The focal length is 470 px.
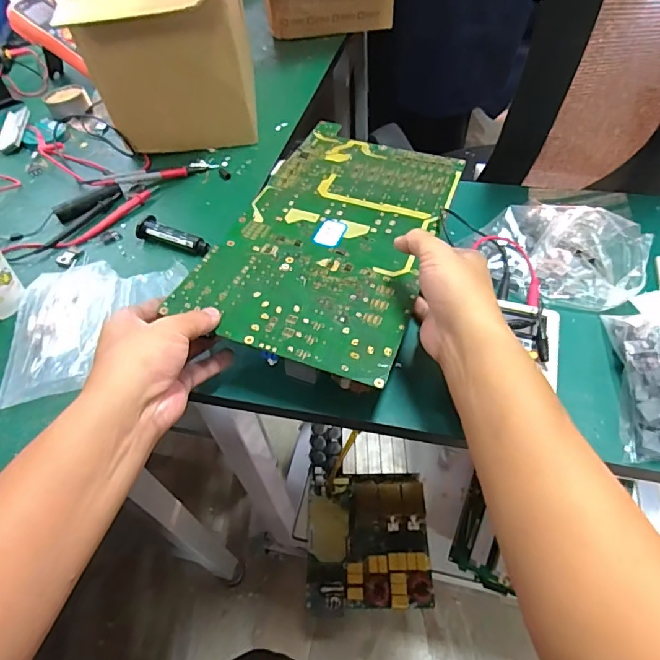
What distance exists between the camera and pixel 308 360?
0.368 meters

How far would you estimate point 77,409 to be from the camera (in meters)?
0.286

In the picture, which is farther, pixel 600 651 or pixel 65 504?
pixel 65 504

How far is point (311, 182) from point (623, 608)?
45.3 cm

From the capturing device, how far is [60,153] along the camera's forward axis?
67.8 cm

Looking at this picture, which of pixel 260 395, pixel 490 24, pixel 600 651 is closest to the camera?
pixel 600 651

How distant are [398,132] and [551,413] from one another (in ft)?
2.308

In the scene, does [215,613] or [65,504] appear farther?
[215,613]

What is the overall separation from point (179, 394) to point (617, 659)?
0.297 m

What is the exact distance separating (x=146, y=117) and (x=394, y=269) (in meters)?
0.420

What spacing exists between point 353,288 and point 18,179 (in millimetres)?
533

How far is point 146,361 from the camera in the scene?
0.305m

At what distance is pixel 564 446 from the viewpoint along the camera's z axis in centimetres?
27.8

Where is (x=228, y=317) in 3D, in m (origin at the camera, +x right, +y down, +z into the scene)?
(-0.085, -0.010, 0.391)

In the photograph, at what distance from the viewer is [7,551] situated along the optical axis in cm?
24.5

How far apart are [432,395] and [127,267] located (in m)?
0.354

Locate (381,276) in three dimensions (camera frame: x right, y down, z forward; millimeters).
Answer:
(47, -49, 430)

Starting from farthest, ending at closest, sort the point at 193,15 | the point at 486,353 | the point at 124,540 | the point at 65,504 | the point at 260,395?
the point at 124,540 → the point at 193,15 → the point at 260,395 → the point at 486,353 → the point at 65,504

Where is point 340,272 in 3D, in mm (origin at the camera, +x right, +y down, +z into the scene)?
(10, -53, 433)

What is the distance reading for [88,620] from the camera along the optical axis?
99.8 cm

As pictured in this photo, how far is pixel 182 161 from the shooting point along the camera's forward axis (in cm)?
67.5

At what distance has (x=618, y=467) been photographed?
0.362m

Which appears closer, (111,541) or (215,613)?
(215,613)
